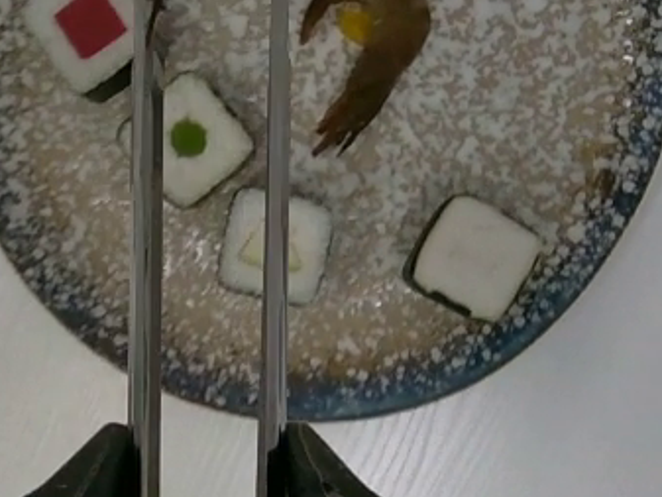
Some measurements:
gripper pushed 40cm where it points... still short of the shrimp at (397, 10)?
No.
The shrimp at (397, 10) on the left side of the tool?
No.
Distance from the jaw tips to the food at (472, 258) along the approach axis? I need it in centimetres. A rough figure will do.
13cm.
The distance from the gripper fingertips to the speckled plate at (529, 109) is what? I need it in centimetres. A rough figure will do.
22cm.
